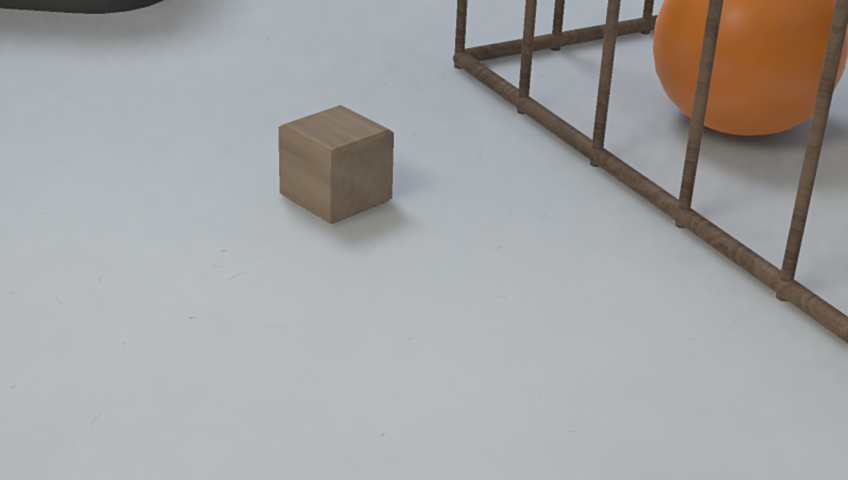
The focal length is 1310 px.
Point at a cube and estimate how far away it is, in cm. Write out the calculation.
Location: (336, 163)
Edges: (279, 165), (392, 163)
Span in the image = √((392 - 279)² + (165 - 163)²) = 113 px
True span ≈ 3.7 cm
Distance from the camera = focal length × true span / span in the image = 1310 × 3.7 / 113 = 42.9 cm
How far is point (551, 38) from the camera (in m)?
0.55
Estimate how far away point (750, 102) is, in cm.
45.5
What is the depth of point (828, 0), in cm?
45.5
